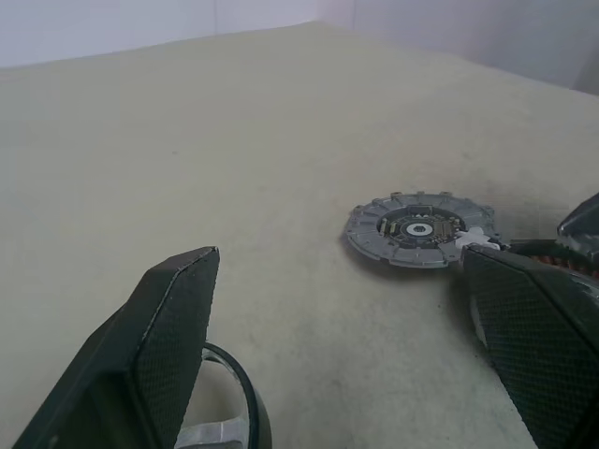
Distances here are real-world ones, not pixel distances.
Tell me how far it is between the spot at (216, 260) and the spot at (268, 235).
About 14.1 centimeters
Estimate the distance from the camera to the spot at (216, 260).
About 10.1 centimeters
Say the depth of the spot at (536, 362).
About 7.0 centimeters
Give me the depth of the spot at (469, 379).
About 16.1 centimeters
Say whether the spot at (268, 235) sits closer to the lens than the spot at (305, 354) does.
Nope
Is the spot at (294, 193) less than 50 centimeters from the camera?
Yep
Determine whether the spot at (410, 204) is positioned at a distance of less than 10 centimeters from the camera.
Nope
